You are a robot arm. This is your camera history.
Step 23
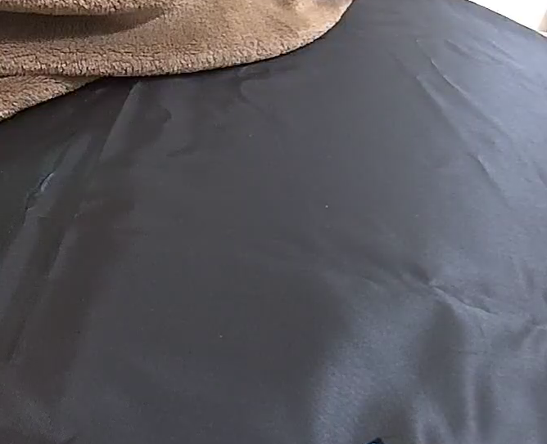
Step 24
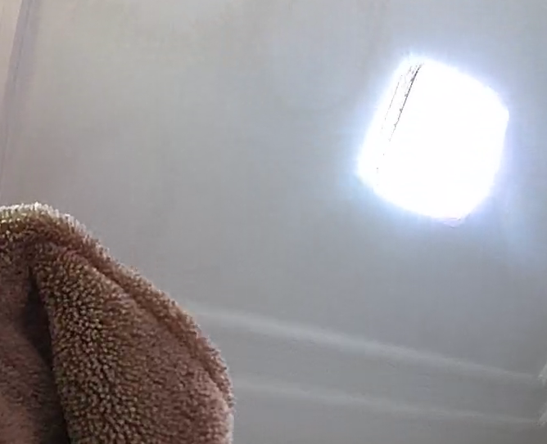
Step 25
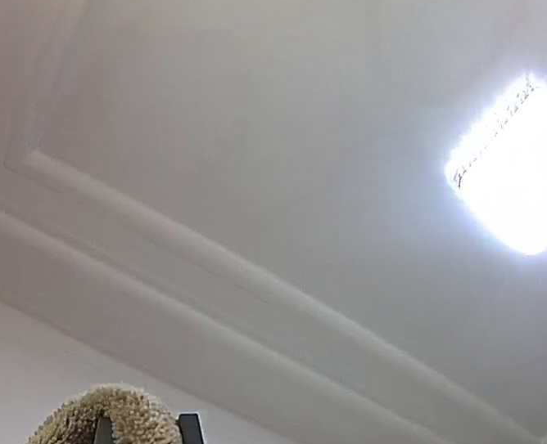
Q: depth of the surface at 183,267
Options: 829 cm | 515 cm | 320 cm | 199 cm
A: 199 cm
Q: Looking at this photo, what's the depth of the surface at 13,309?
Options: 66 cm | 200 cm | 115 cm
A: 200 cm
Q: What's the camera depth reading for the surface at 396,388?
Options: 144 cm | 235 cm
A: 235 cm
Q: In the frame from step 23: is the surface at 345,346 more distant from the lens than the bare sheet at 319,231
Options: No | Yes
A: No
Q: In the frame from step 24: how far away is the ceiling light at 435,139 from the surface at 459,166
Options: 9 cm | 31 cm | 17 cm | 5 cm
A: 17 cm
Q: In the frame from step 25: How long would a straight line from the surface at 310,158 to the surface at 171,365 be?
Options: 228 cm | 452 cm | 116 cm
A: 116 cm
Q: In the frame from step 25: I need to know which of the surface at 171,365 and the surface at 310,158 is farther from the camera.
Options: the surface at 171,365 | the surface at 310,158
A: the surface at 171,365
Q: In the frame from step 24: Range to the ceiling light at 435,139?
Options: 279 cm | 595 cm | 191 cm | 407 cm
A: 191 cm
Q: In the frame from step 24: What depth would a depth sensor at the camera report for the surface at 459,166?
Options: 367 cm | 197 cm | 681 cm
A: 197 cm
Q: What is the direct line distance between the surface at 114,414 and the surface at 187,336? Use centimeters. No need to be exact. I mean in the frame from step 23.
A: 3 cm
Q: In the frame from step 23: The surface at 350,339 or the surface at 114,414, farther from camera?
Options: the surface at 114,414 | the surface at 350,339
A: the surface at 350,339
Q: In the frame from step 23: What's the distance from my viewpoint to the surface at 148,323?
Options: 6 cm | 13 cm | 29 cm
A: 13 cm
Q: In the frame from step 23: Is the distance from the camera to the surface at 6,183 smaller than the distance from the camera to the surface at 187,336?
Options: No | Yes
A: No
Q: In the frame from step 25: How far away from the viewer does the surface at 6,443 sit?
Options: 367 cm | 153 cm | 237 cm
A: 153 cm
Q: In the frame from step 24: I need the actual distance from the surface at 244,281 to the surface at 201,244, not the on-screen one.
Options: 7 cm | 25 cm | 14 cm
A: 25 cm
